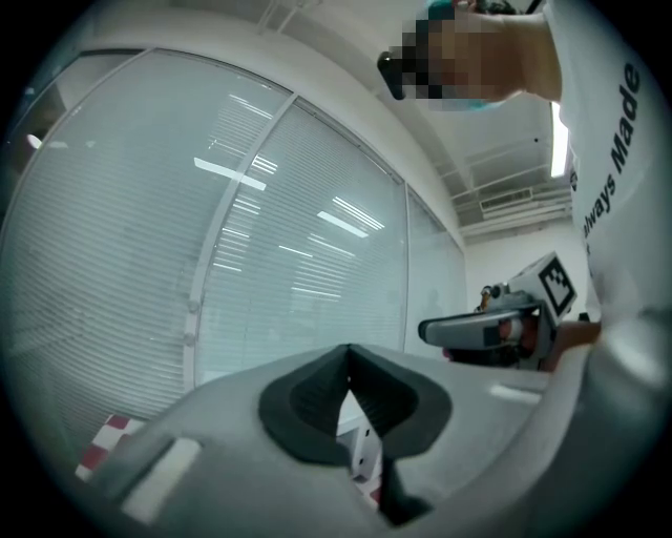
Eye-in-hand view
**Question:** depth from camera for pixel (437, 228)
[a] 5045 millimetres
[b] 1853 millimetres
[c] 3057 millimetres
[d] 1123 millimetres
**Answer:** [b] 1853 millimetres

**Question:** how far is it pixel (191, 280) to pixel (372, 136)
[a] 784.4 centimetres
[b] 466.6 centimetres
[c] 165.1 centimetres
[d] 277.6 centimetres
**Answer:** [c] 165.1 centimetres

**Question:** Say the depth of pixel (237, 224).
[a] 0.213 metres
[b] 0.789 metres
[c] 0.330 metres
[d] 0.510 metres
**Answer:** [d] 0.510 metres

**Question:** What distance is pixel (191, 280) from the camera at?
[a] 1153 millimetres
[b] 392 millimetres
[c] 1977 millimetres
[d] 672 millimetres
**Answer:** [b] 392 millimetres

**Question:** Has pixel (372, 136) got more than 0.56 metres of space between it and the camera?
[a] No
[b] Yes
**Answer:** [b] Yes

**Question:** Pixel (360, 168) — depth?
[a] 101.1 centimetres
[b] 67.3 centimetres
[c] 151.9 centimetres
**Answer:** [a] 101.1 centimetres

